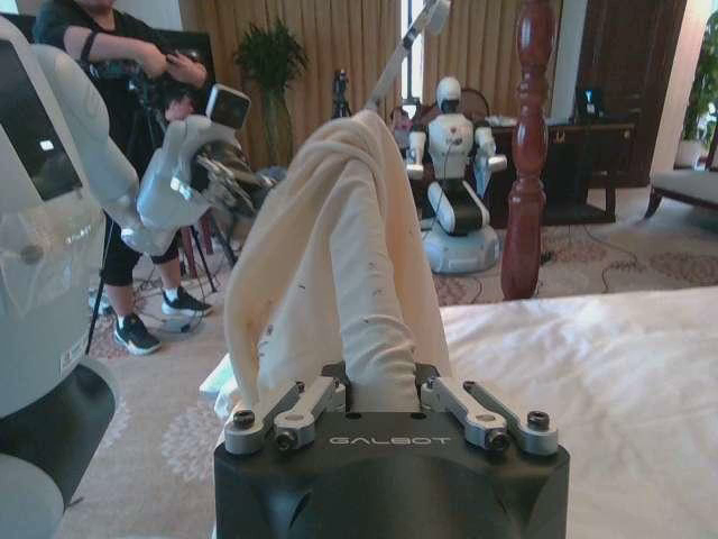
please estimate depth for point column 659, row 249 3.07 m
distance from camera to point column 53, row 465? 0.47 m
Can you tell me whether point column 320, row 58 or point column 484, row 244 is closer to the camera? point column 484, row 244
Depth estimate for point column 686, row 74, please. 4.42 m
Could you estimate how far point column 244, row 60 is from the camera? 4.34 m
